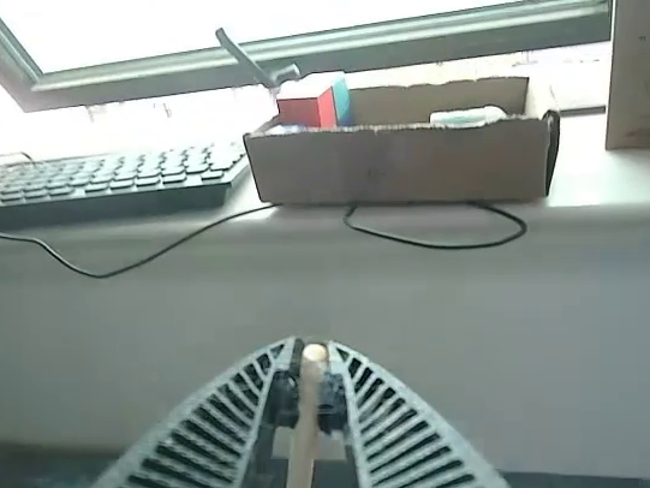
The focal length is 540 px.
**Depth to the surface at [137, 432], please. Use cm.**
Along the camera's viewing axis, the surface at [137, 432] is 58.1 centimetres out.

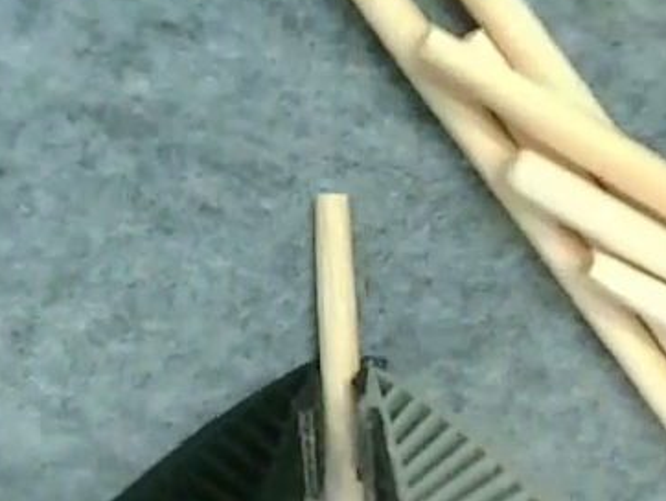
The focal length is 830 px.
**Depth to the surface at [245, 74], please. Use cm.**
Along the camera's viewing axis, the surface at [245, 74] is 9.7 centimetres out.

